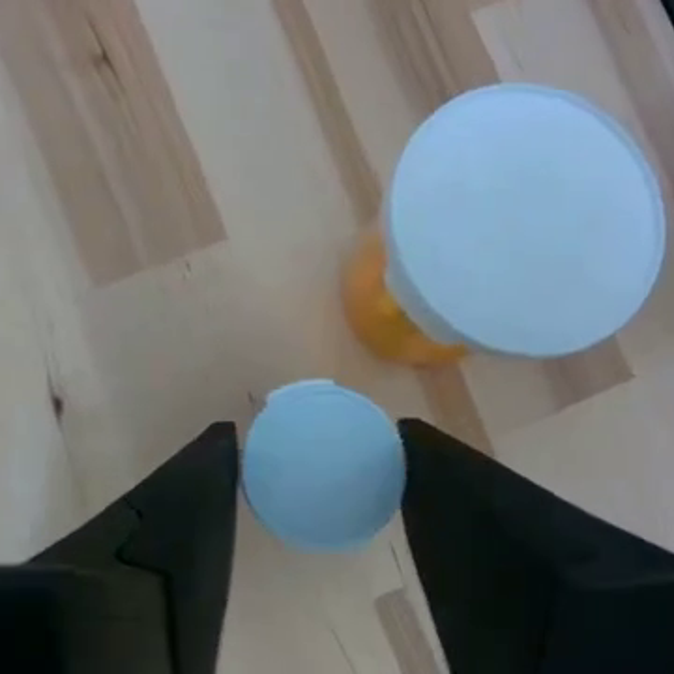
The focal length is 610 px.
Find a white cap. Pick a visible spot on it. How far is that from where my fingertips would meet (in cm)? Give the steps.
Where the fingertips would meet: pixel (316, 449), depth ≈ 11.0 cm
White cap: pixel (527, 223), depth ≈ 9.5 cm
Forward = object depth - fingertip depth = 9.5 - 11.0 = -1.5 cm
Right of the fingertips ≈ 3.2 cm
Down from the fingertips ≈ -3.8 cm
Straight-line distance = √(forward² + right² + down²) = √((-1.5)² + 3.2² + (-3.8)²) = 5.2 cm
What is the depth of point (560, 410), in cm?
15.8
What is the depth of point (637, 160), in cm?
9.7
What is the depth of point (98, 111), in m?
0.163
